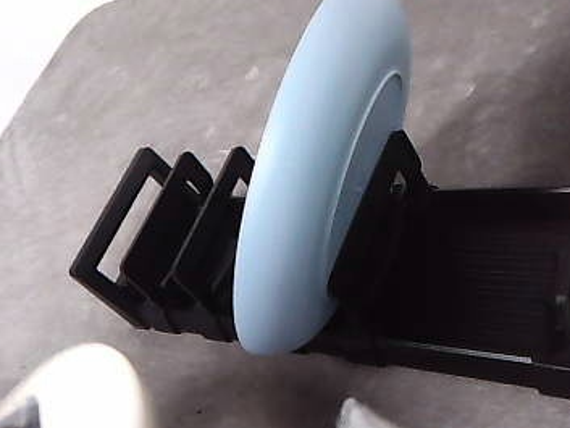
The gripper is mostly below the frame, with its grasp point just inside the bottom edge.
Query: I need to point straight at the blue plate near (x=317, y=162). How much left/right, how much up/down? Reply in plain English.
Result: Lining up the fingers on the blue plate near (x=317, y=162) means moving them 2.0 inches right and 0.4 inches up.
Query: On which side, left or right, of the fingers is the rack near (x=472, y=275)? Reply in plain English.
Result: Measured against the claw, the rack near (x=472, y=275) lies right.
Query: How far must the end effector move forward until its tips are level with the rack near (x=472, y=275)? Reply in plain English.
Result: The fingertips would draw level with the rack near (x=472, y=275) after a forward move of 10.5 inches.
Query: I want to know how far the blue plate near (x=317, y=162) is from the camera. Reply in plain English.
Result: The blue plate near (x=317, y=162) appears at a camera distance of 11.8 inches.
